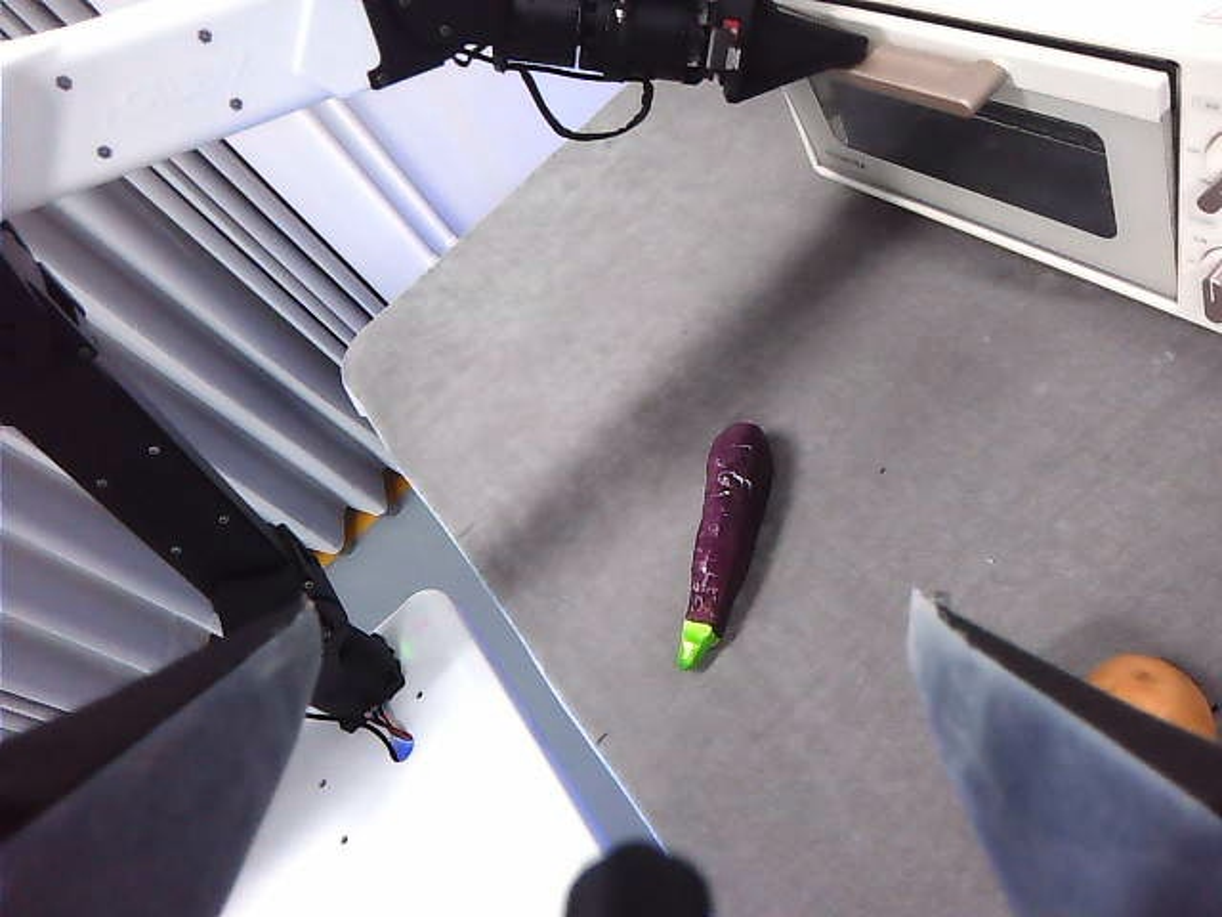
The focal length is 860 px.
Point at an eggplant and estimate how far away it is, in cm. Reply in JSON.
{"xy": [736, 469], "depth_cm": 55.9}
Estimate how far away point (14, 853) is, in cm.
6.1
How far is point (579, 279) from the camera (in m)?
0.793
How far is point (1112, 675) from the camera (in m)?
0.396
